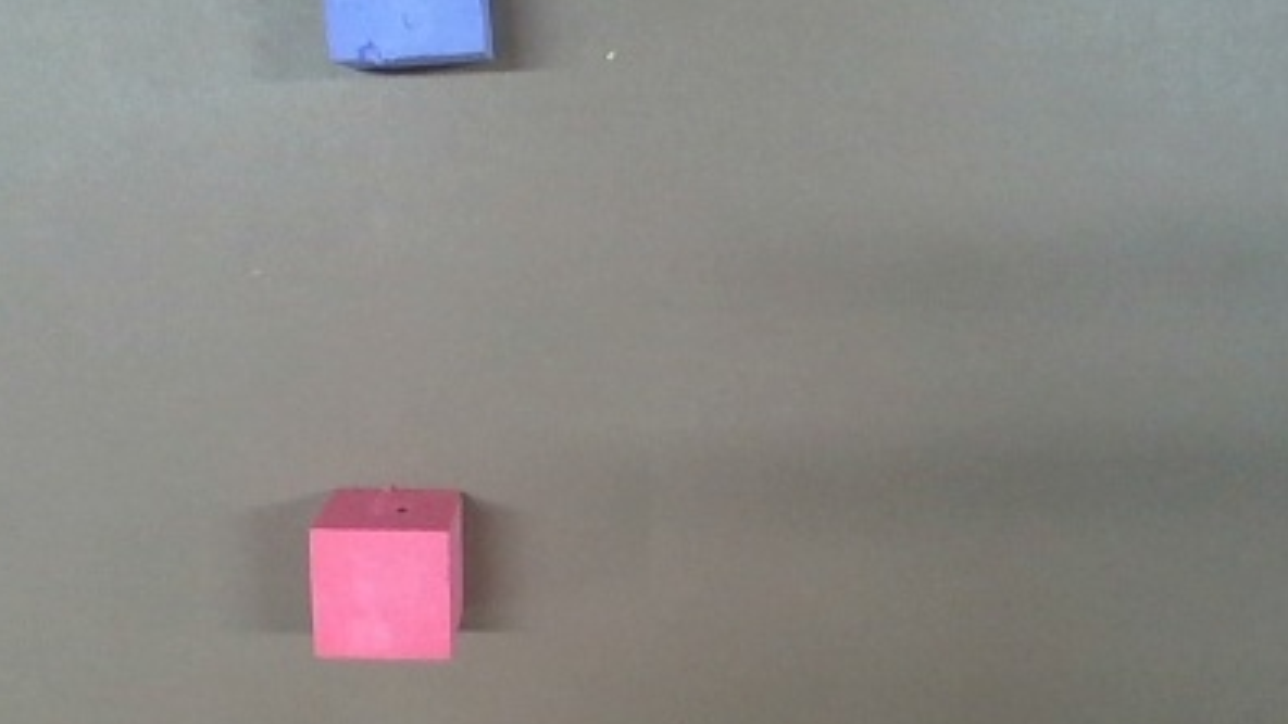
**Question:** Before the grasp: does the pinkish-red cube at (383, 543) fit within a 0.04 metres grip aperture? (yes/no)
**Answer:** No.

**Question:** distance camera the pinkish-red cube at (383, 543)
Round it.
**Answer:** Looks like 21 inches.

